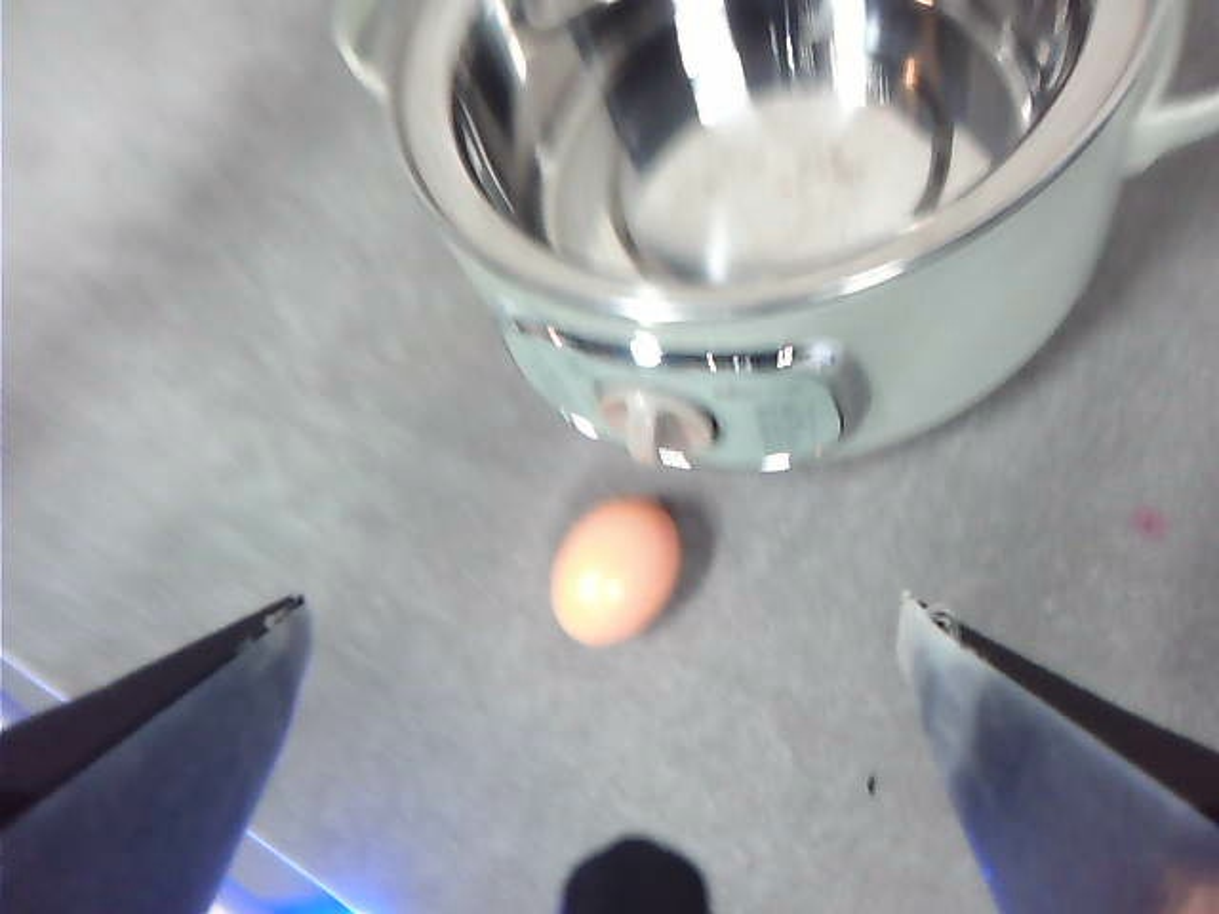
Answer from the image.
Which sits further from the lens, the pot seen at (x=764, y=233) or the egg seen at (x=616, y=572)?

The pot.

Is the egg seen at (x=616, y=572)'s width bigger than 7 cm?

No.

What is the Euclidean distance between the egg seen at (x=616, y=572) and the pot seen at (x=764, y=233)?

155 mm.

